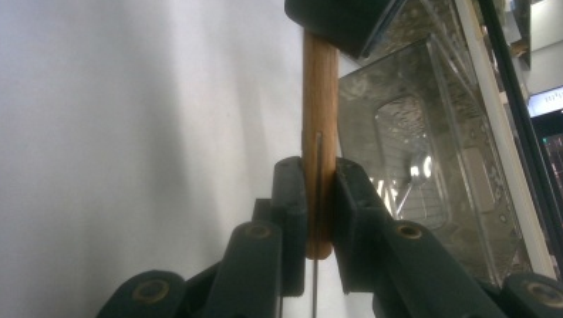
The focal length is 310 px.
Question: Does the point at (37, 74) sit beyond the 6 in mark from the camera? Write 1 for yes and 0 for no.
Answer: 0

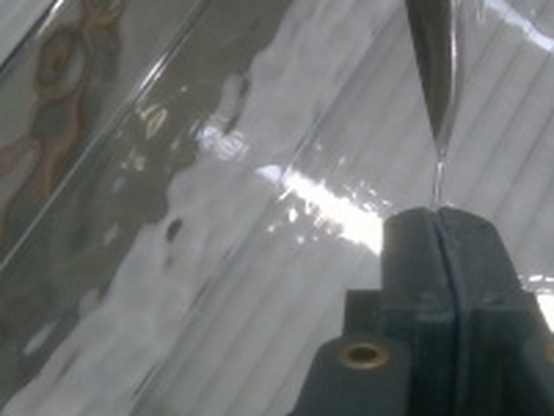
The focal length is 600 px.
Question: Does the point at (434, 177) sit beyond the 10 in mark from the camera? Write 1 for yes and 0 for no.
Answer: 0

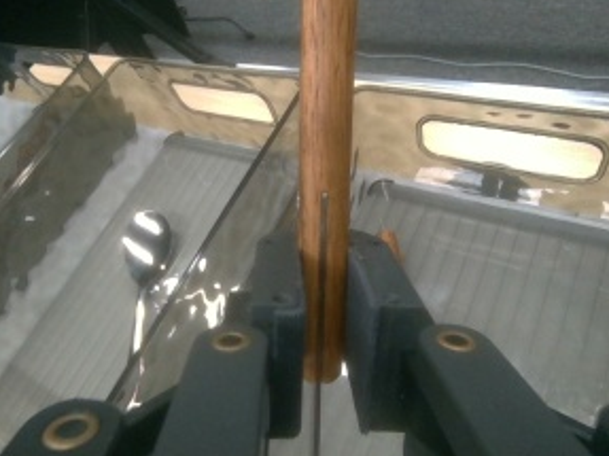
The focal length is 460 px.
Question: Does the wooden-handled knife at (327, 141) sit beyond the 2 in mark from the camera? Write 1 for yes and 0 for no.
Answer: 1

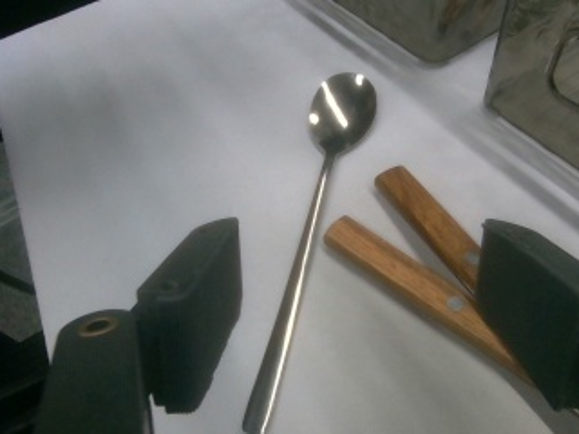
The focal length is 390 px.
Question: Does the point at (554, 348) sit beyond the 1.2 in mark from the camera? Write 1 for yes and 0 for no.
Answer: 1

